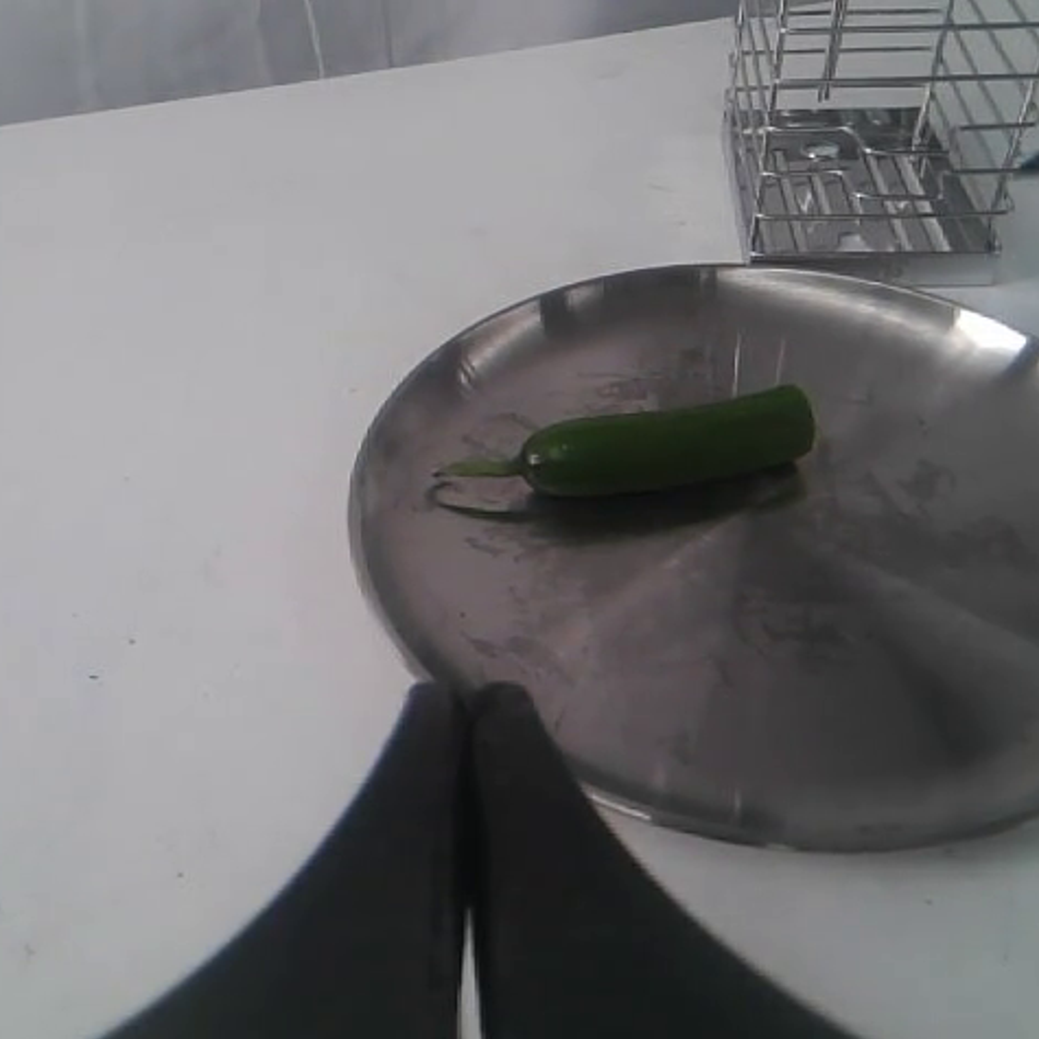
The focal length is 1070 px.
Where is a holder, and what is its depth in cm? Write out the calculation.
Position in the image: (884, 127)
Endpoints: (727, 127), (1033, 127)
Span in the image = 1033 - 727 = 306 px
True span ~ 15.4 cm
Distance = focal length * true span / span in the image = 1070 * 15.4 / 306 = 53.8 cm
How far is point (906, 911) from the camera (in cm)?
24.4
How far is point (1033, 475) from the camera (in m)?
0.35
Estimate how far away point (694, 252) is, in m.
0.49
